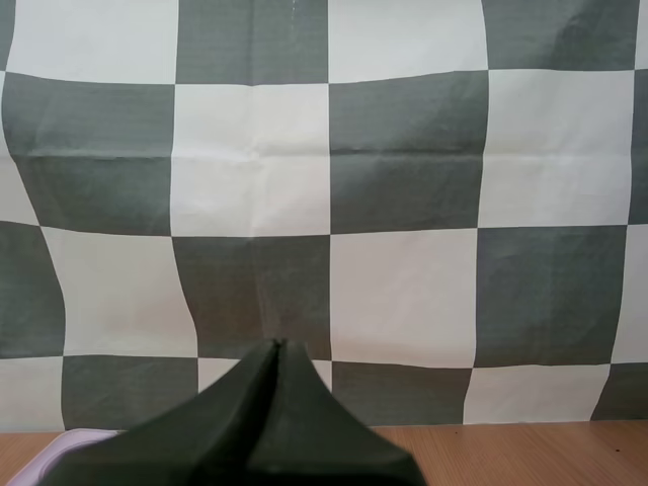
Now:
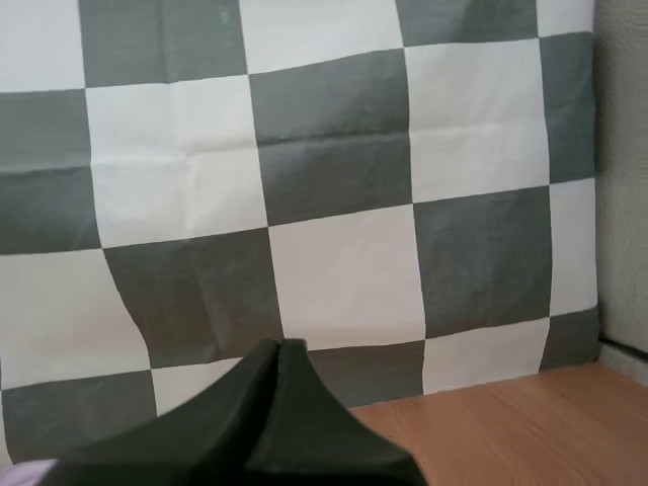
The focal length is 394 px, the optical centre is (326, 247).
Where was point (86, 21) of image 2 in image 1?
[184, 22]
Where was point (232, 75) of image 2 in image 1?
[313, 83]
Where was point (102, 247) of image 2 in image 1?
[172, 235]
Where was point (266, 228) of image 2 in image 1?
[328, 236]
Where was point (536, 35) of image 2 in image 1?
[632, 67]
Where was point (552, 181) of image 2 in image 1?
[630, 222]
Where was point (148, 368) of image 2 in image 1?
[195, 356]
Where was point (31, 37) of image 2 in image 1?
[134, 34]
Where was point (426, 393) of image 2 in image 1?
[466, 423]
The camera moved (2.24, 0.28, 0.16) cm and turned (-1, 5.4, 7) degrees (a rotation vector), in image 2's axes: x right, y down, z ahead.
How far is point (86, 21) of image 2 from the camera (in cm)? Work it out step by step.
Same point in image 1: (184, 22)
Lens distortion: small
With the camera's turn undone = (184, 22) rotated by (1, -5.4, -7) degrees = (110, 25)
Parallax in x = 110 - 86 = 24 px
Pixels from centre = 110 - 326 = -216 px
Depth = (focal length · move right - pixels from centre · move ahead) / parallax = (394 · 2.24 - (-216) · 0.16) / 24 = (882.56 - (-34.56)) / 24 = 917.12 / 24 = 38.2 cm
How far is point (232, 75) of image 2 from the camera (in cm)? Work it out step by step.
Same point in image 1: (313, 83)
Lens distortion: small
With the camera's turn undone = (313, 83) rotated by (1, -5.4, -7) degrees = (255, 78)
Parallax in x = 255 - 232 = 23 px
Pixels from centre = 255 - 326 = -71 px
Depth = (focal length · move right - pixels from centre · move ahead) / parallax = (394 · 2.24 - (-71) · 0.16) / 23 = (882.56 - (-11.36)) / 23 = 893.92 / 23 = 38.9 cm
